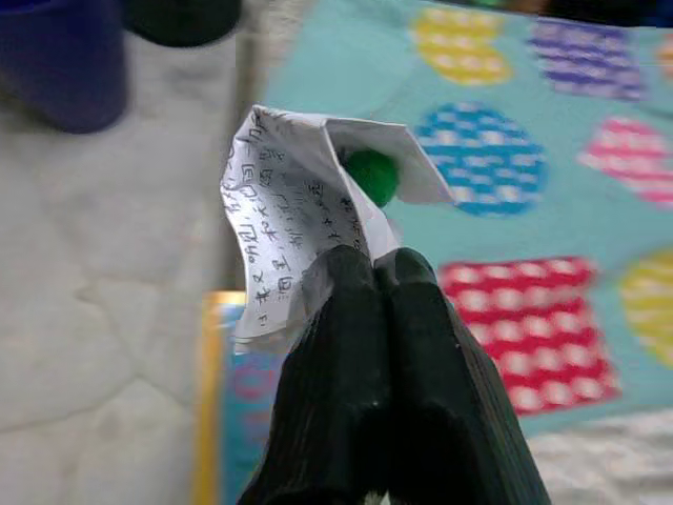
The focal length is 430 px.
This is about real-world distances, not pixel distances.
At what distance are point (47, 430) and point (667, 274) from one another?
85.6 cm

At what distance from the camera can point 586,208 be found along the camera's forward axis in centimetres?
42.3

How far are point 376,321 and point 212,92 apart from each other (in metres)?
0.96

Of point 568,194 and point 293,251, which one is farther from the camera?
point 568,194

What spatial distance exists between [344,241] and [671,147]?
53.1 centimetres

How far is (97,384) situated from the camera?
2.345ft

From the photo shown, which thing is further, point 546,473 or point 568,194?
point 568,194

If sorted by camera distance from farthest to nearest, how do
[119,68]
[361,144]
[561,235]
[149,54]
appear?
[149,54] → [119,68] → [561,235] → [361,144]

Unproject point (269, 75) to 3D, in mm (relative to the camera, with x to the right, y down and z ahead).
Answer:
(-63, -173, 424)

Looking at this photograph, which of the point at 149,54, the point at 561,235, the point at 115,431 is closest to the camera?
the point at 561,235

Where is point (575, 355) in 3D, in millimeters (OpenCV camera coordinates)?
(206, 89, 363)

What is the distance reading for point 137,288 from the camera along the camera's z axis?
30.47 inches

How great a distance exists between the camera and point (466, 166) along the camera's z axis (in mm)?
421

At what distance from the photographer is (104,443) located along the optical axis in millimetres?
672

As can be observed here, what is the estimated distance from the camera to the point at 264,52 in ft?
1.45

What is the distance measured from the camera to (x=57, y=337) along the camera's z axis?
741mm

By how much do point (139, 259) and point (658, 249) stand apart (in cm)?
77.2

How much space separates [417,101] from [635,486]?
15.00 inches

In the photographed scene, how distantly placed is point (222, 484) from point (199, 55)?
0.92 m

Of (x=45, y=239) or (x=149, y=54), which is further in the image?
(x=149, y=54)

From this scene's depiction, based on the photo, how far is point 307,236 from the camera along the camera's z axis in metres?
0.13

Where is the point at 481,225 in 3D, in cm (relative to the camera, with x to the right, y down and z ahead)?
(13.7, -2.2, 39.6)

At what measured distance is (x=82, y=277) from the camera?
2.533ft
